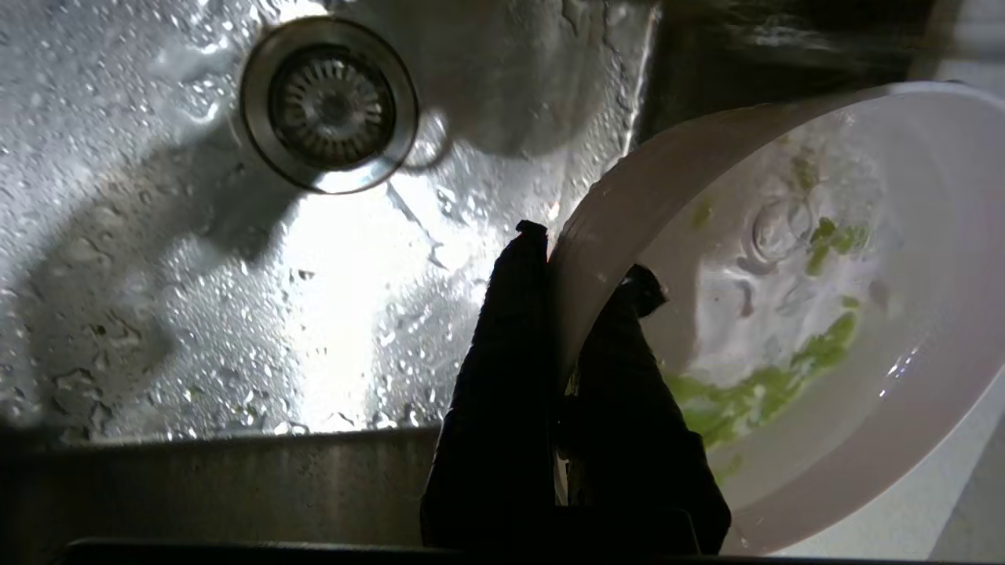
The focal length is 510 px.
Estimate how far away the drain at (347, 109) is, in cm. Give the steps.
Real size ≈ 12.1 cm
Edge pixels: (241, 83), (415, 126)
Apparent size = sqrt((415 - 241)^2 + (126 - 83)^2) = 179 px
Distance = focal length * real size / apparent size = 510 * 12.1 / 179 = 34.5 cm
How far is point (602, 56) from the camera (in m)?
0.404
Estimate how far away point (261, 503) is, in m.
0.412
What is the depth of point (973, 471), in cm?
32.7
